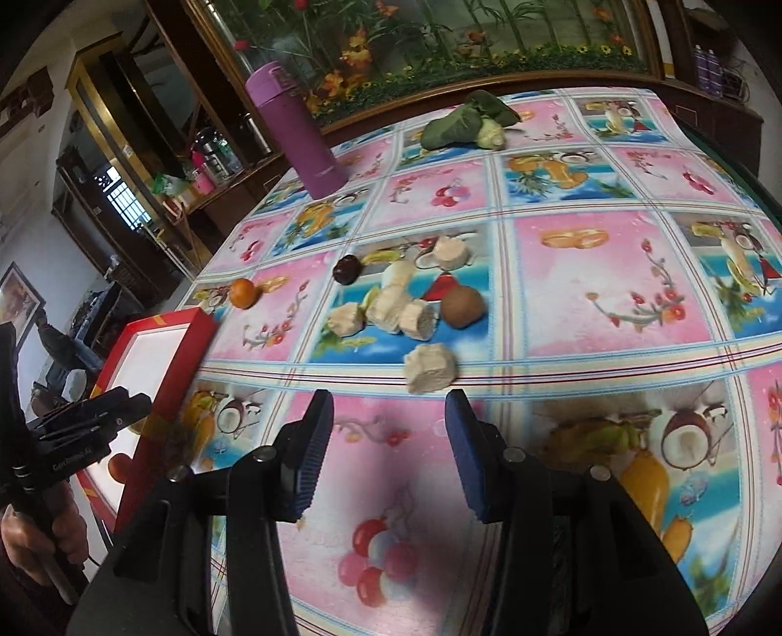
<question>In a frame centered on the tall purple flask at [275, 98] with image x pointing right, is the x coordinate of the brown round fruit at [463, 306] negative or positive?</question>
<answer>positive</answer>
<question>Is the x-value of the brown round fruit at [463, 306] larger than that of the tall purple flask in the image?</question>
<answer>yes</answer>
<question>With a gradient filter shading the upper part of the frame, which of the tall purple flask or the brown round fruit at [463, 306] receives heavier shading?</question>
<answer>the tall purple flask</answer>
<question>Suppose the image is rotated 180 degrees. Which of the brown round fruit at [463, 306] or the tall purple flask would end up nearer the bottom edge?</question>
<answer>the tall purple flask</answer>
